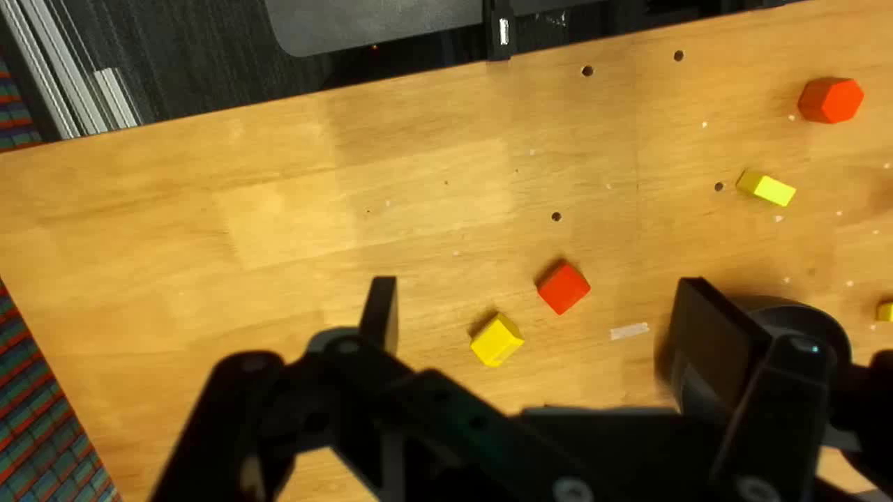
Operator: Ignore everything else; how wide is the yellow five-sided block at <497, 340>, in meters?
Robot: 0.05
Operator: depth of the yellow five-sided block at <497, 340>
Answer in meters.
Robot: 0.50
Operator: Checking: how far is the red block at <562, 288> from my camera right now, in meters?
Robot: 0.49
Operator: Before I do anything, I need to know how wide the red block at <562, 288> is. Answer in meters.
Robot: 0.04
